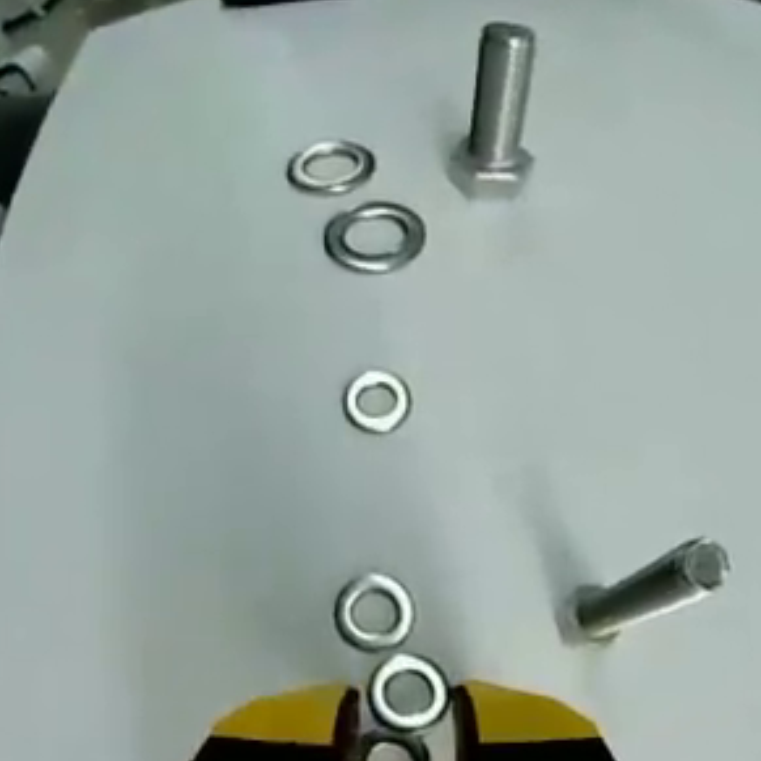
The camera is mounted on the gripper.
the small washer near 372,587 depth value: 5.4in.
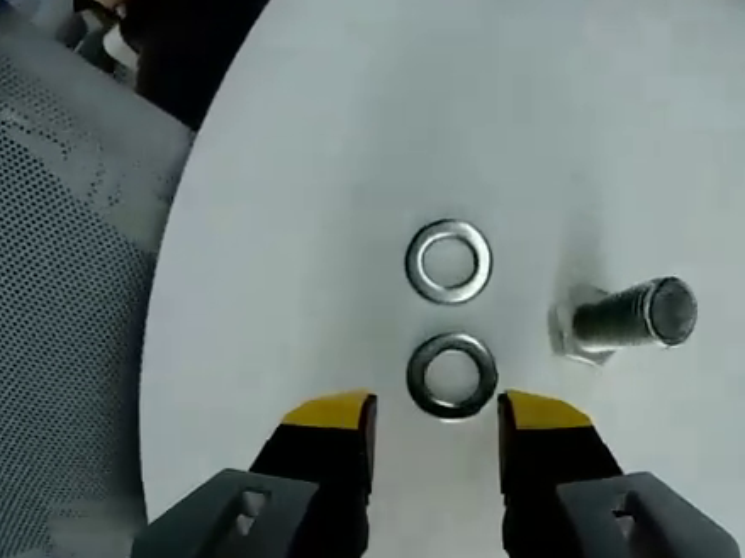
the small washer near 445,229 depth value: 6.1in.
